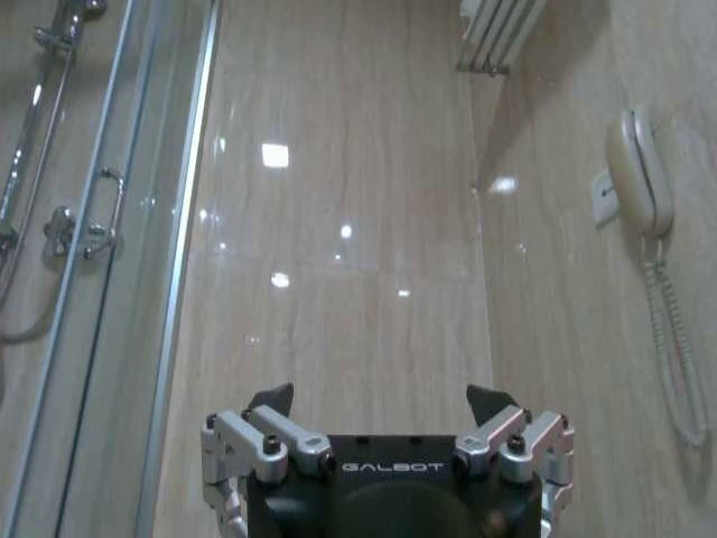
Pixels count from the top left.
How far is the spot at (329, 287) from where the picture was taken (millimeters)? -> 1253 mm
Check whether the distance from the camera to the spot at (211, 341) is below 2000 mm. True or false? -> true
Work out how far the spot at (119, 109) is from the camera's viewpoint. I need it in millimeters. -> 803 mm
